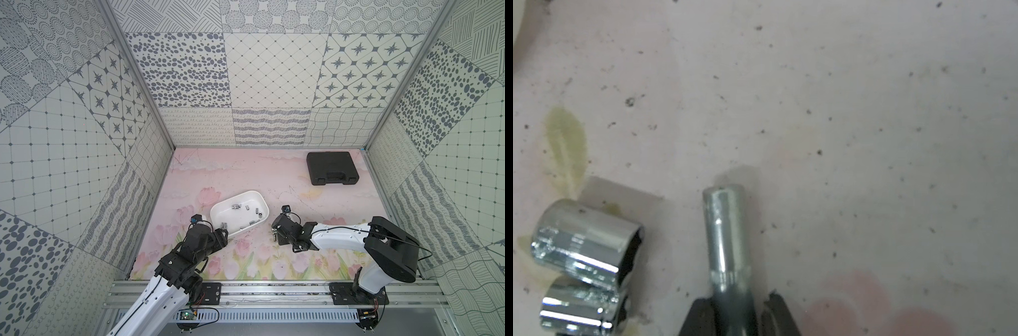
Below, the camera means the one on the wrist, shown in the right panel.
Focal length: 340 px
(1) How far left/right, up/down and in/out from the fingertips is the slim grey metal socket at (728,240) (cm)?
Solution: Left by 0.2 cm, up by 1.9 cm, forward by 0.7 cm.
